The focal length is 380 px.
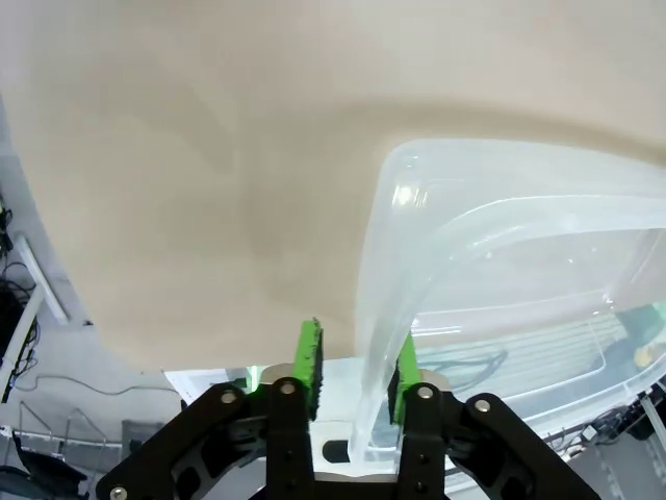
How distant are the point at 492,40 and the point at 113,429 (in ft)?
8.81

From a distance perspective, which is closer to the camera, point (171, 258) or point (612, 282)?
point (171, 258)

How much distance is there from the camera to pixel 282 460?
0.260 ft

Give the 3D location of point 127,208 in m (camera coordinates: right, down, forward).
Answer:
(-0.111, -0.025, 0.183)

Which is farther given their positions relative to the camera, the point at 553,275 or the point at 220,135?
the point at 553,275

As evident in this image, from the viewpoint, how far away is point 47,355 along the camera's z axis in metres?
1.47

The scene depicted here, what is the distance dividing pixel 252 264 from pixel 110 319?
12.0cm

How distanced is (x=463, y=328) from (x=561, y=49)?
0.22 meters

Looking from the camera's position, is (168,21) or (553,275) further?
(553,275)

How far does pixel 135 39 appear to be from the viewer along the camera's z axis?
0.13 meters

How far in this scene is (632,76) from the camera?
16.2 cm

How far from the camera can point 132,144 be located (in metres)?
0.16

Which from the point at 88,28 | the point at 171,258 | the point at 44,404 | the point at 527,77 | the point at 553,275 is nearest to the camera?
the point at 88,28

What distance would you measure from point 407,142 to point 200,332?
18.9 cm

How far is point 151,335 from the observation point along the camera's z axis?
0.25 metres

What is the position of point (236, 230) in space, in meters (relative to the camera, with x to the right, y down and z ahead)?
(-0.053, -0.014, 0.204)

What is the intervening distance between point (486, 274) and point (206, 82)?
21.9cm

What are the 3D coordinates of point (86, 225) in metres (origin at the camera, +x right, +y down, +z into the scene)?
(-0.142, -0.017, 0.185)

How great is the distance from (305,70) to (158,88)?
6.7 centimetres

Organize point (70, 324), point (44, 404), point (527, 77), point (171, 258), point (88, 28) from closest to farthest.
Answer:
point (88, 28)
point (527, 77)
point (171, 258)
point (70, 324)
point (44, 404)

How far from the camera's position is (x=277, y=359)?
290mm

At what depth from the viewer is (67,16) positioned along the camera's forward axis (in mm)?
111

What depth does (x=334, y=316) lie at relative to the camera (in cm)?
26.2
